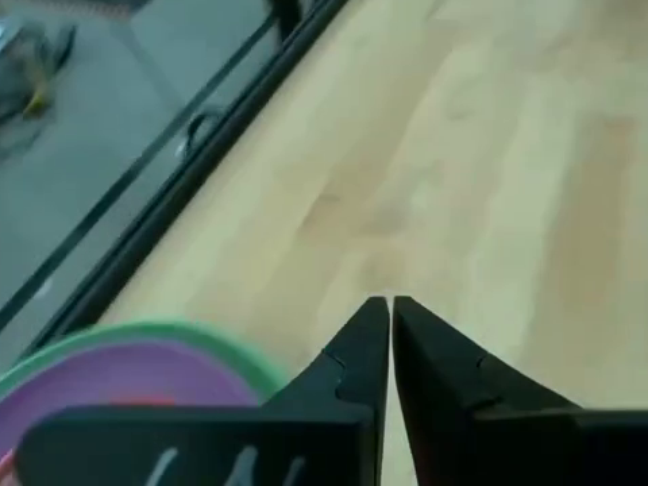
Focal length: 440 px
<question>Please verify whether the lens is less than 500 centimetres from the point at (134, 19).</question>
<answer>yes</answer>
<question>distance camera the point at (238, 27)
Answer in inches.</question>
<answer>It's about 94.7 inches away.</answer>
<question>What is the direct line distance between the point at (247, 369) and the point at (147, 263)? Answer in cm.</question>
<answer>Around 16.6 centimetres, point to point.</answer>
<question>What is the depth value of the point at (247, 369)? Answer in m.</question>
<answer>I'd say 0.258 metres.</answer>
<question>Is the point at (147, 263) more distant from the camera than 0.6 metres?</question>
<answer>no</answer>
